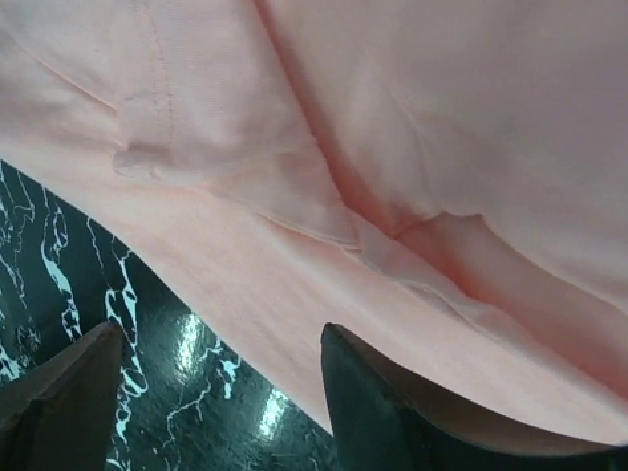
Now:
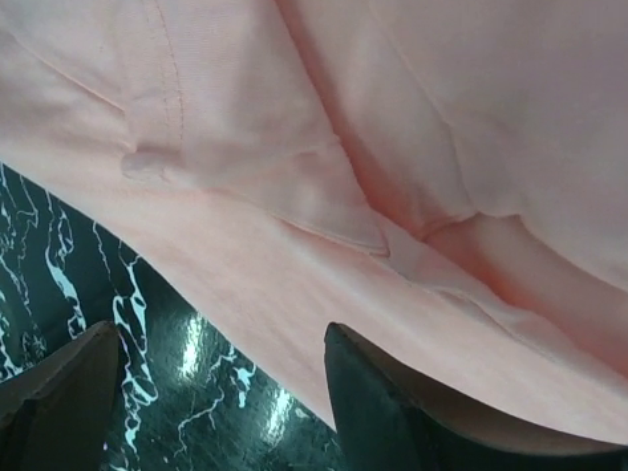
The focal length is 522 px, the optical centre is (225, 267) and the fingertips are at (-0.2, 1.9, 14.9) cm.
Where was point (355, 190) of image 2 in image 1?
[330, 189]
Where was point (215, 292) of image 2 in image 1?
[202, 286]
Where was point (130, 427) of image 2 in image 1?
[121, 419]
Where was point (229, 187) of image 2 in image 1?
[214, 184]
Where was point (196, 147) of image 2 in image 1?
[184, 146]
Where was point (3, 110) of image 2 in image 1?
[2, 109]
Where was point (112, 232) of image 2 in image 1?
[105, 227]
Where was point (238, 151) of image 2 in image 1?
[223, 150]
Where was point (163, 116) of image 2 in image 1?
[154, 116]
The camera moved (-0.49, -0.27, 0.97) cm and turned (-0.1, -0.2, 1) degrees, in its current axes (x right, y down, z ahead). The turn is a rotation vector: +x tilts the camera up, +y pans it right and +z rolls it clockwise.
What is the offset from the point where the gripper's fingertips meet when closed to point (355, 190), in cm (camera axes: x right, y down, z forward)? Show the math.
Same point in image 1: (330, 189)
Lens distortion: small
Without the rotation = (330, 189) rotated by (0.1, 0.2, -1) degrees = (331, 186)
Disparity in x = 331 - 355 = -24 px
Pixels from centre = 331 - 225 = 106 px
Depth = (focal length * move right - pixels from centre * move ahead) / disparity = (522 * (-0.49) - 106 * 0.97) / (-24) = (-255.78 - 102.82) / (-24) = -358.6 / (-24) = 14.9 cm
Right of the camera = (x - centre x) * depth / focal length = (355 - 225) * 14.9 / 522 = 3.7 cm
Down from the camera = (y - centre y) * depth / focal length = (190 - 267) * 14.9 / 522 = -2.2 cm
From the fingertips = (right, down, depth) - fingertips = (3.7, -2.2, 14.9) - (-0.2, 1.9, 14.9) = (3.9, -4.1, 0.0) cm
Between the fingers? no
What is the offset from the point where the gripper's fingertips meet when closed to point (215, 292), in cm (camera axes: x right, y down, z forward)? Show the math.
Same point in image 1: (202, 286)
Lens distortion: small
Without the rotation = (202, 286) rotated by (0.1, 0.2, -1) degrees = (204, 285)
Disparity in x = 204 - 215 = -11 px
Pixels from centre = 204 - 225 = -21 px
Depth = (focal length * move right - pixels from centre * move ahead) / disparity = (522 * (-0.49) - (-21) * 0.97) / (-11) = (-255.78 - (-20.37)) / (-11) = -235.41 / (-11) = 21.4 cm
Right of the camera = (x - centre x) * depth / focal length = (215 - 225) * 21.4 / 522 = -0.4 cm
Down from the camera = (y - centre y) * depth / focal length = (292 - 267) * 21.4 / 522 = 1.0 cm
From the fingertips = (right, down, depth) - fingertips = (-0.4, 1.0, 21.4) - (-0.2, 1.9, 14.9) = (-0.2, -0.9, 6.5) cm
Between the fingers? no
